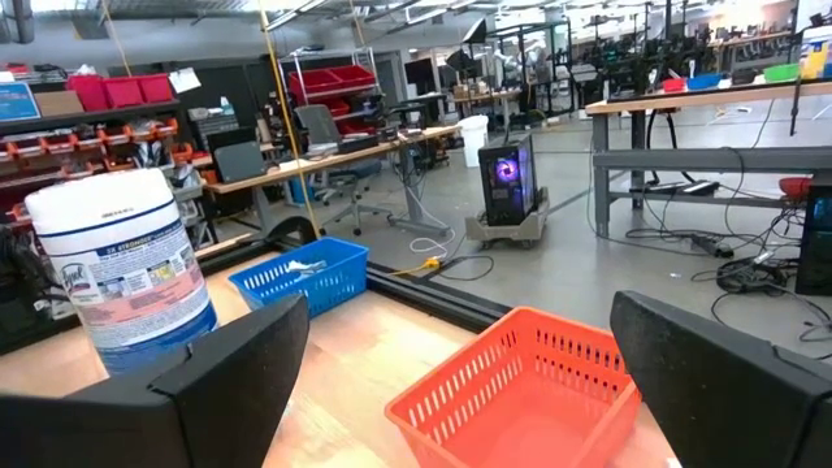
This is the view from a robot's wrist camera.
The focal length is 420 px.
Tell me how far into the scene the orange tray at (x=527, y=403) sits, measured from the camera.
(a) 7 cm (b) 15 cm (c) 32 cm
Answer:
(c) 32 cm
what in-plane offset gets the end effector aligned with the orange tray at (x=527, y=403) in the wrist cam view
(a) right 7 cm, up 18 cm (b) right 7 cm, down 18 cm (c) left 7 cm, down 18 cm (d) left 7 cm, up 18 cm
Answer:
(b) right 7 cm, down 18 cm
